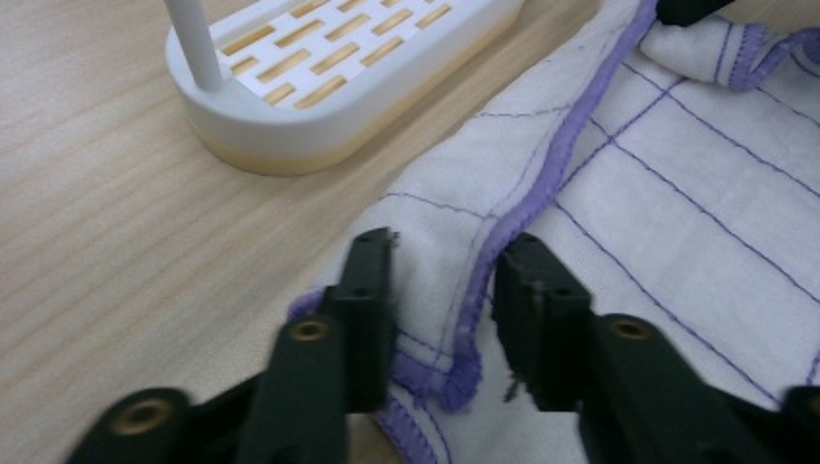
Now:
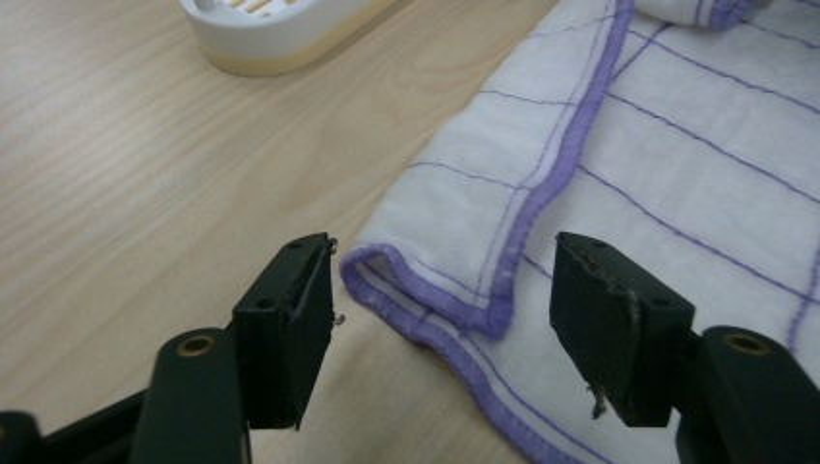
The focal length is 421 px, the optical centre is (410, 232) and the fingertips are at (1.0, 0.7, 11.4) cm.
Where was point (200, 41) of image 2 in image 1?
[193, 121]
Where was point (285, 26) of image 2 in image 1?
[317, 125]
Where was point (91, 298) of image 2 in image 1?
out of view
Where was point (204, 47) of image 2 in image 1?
[199, 130]
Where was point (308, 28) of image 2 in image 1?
[345, 125]
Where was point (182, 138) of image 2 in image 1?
[167, 268]
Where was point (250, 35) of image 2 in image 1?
[271, 134]
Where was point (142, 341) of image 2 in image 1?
out of view
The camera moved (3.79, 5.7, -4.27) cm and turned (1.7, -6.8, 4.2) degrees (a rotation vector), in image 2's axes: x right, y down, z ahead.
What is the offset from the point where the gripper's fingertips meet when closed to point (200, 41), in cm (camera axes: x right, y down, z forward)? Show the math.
Match in image 1: (193, 121)
Lens distortion: small
With the camera's turn undone = (193, 121) rotated by (-1.7, 6.8, -4.2) degrees = (248, 153)
Disparity in y = 153 − 41 = 112 px
Pixels from centre = 153 − 232 = -79 px
Depth = (focal length × move down − pixels from centre × move ahead) / disparity = (421 × 5.7 − (-79) × (-4.27)) / 112 = (2399.7 − 337.33) / 112 = 2062.37 / 112 = 18.4 cm
Right of the camera = (x − centre x) × depth / focal length = (200 − 410) × 18.4 / 421 = -9.2 cm
Down from the camera = (y − centre y) × depth / focal length = (41 − 232) × 18.4 / 421 = -8.3 cm
From the fingertips = (right, down, depth) − fingertips = (-9.2, -8.3, 18.4) − (1.0, 0.7, 11.4) = (-10.2, -9.0, 7.0) cm
Would the fingertips close on that exact spot? no
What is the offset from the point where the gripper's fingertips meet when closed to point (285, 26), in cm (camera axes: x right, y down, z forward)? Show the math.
Match in image 1: (317, 125)
Lens distortion: small
With the camera's turn undone = (317, 125) rotated by (-1.7, 6.8, -4.2) degrees = (362, 145)
Disparity in y = 145 − 26 = 119 px
Pixels from centre = 145 − 232 = -87 px
Depth = (focal length × move down − pixels from centre × move ahead) / disparity = (421 × 5.7 − (-87) × (-4.27)) / 119 = (2399.7 − 371.49) / 119 = 2028.21 / 119 = 17.0 cm
Right of the camera = (x − centre x) × depth / focal length = (285 − 410) × 17.0 / 421 = -5.0 cm
Down from the camera = (y − centre y) × depth / focal length = (26 − 232) × 17.0 / 421 = -8.3 cm
From the fingertips = (right, down, depth) − fingertips = (-5.0, -8.3, 17.0) − (1.0, 0.7, 11.4) = (-6.0, -9.0, 5.6) cm
Would the fingertips close on that exact spot? no
